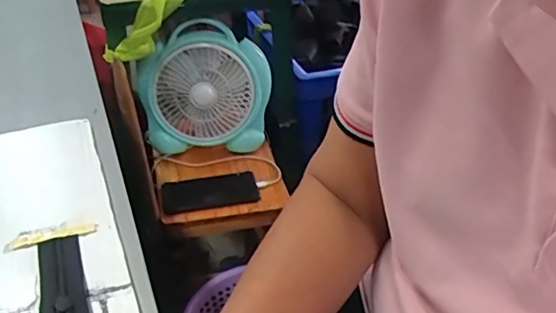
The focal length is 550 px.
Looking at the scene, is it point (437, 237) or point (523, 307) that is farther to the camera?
point (437, 237)

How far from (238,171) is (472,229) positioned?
0.739m

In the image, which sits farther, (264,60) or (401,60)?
(264,60)

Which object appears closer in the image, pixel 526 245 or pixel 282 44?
pixel 526 245

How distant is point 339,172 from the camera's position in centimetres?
40.1

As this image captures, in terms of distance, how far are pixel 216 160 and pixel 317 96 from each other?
0.961ft

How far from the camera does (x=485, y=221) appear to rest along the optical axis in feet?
0.938

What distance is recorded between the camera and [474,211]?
28.9cm

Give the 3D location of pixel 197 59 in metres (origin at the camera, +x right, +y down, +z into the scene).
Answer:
(-0.144, -0.173, 0.973)

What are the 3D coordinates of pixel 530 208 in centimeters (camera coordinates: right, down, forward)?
(11.3, 2.3, 25.6)

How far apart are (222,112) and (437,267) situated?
739 millimetres

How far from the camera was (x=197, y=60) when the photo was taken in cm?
97.4

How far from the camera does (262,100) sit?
1.024 meters

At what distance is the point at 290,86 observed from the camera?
1.082 meters

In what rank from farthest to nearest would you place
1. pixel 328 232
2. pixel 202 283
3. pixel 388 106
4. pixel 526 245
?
pixel 202 283
pixel 328 232
pixel 388 106
pixel 526 245

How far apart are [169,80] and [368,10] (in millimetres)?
703

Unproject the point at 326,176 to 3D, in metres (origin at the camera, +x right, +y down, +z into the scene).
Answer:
(0.036, 0.015, 0.415)

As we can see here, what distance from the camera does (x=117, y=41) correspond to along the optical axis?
90.7 centimetres

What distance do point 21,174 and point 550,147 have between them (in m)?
0.507

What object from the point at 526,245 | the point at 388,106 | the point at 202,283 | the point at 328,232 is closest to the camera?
the point at 526,245

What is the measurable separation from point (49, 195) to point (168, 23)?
41.0 cm

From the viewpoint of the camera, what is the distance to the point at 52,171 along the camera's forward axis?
1.894 ft

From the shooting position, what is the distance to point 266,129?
1.051 metres
